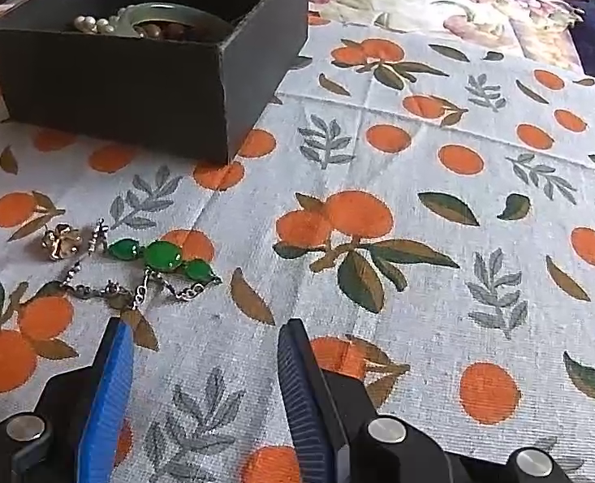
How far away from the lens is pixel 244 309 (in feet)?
0.54

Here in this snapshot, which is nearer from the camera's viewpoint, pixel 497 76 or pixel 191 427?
pixel 191 427

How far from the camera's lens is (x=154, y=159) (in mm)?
212

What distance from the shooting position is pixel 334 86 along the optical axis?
0.26m

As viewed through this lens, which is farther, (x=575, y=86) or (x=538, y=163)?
(x=575, y=86)

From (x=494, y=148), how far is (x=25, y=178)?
0.729 ft

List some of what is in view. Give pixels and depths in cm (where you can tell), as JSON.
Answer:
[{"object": "orange-print bedspread", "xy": [493, 281], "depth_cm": 17.6}, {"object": "green-stone chain bracelet", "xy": [156, 260]}]

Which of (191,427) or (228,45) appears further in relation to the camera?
(228,45)

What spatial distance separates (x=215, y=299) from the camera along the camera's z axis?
0.541ft

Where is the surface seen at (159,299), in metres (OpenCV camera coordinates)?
(-0.046, 0.020, 0.163)

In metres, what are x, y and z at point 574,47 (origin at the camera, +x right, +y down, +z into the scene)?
(0.669, -0.428, 0.979)

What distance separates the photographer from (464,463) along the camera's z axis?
3.25 inches

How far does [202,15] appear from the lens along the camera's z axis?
24.8cm

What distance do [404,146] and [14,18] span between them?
20.3 centimetres

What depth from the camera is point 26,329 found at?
0.493 feet

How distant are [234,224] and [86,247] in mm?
57

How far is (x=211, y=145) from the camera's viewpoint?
7.90 inches
